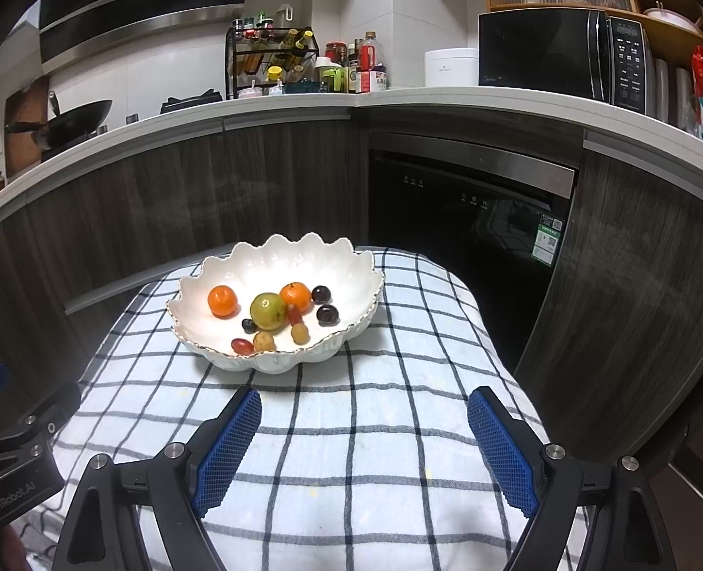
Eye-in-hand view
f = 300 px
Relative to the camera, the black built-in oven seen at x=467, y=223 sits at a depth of 588 mm.
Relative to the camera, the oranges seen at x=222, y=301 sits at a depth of 392 mm.
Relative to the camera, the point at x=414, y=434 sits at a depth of 246 mm.
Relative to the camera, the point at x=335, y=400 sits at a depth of 290 mm.
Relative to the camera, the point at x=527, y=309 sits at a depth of 506 mm.
